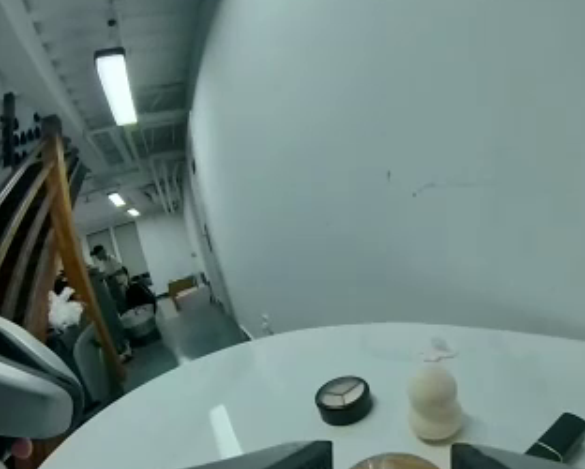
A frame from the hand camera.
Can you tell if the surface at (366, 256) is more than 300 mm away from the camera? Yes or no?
yes
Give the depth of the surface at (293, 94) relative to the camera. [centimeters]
Looks like 76.0 cm.
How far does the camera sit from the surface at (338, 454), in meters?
Maybe 0.169 m.
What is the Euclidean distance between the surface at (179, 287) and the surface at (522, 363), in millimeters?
Roughly 5734 mm.
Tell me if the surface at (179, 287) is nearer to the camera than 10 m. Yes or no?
yes
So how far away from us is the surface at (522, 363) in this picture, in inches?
Maybe 7.3 in.
